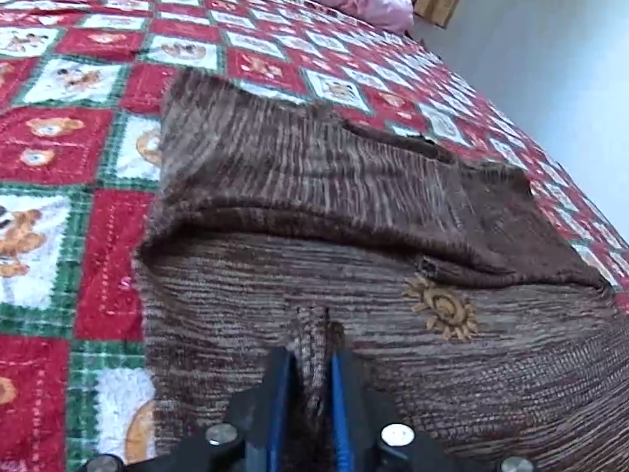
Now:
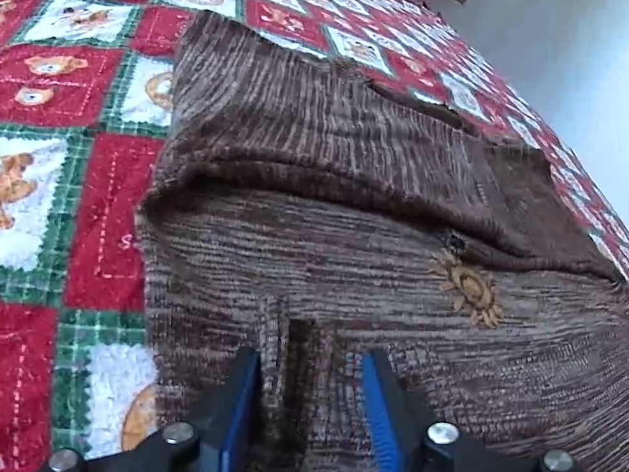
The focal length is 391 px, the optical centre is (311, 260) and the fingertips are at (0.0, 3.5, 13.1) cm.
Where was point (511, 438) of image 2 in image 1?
[481, 439]
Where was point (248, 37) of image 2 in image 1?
[227, 90]
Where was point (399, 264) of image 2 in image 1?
[372, 290]
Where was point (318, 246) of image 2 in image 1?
[294, 279]
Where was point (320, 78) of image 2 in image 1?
[297, 124]
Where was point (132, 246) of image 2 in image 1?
[130, 287]
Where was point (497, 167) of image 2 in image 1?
[473, 191]
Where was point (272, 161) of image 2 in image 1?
[249, 206]
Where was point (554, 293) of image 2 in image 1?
[534, 305]
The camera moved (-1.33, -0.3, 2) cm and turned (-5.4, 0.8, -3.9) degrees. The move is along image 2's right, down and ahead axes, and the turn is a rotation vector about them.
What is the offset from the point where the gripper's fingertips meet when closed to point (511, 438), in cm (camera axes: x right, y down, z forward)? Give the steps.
Same point in image 1: (481, 439)
Lens distortion: too large to triangulate
Depth ≈ 13.4 cm
Right of the camera ≈ 8.2 cm
Down from the camera ≈ 7.4 cm
Offset = (right, down, depth) − fingertips = (8.2, 7.4, 13.4) − (0.0, 3.5, 13.1) = (8.2, 3.9, 0.3) cm
Between the fingers? no
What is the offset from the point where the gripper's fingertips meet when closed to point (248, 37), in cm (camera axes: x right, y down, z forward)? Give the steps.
Same point in image 1: (227, 90)
Lens distortion: too large to triangulate
Depth ≈ 23.2 cm
Right of the camera ≈ -4.3 cm
Down from the camera ≈ -15.1 cm
Offset = (right, down, depth) − fingertips = (-4.3, -15.1, 23.2) − (0.0, 3.5, 13.1) = (-4.3, -18.6, 10.1) cm
Between the fingers? no
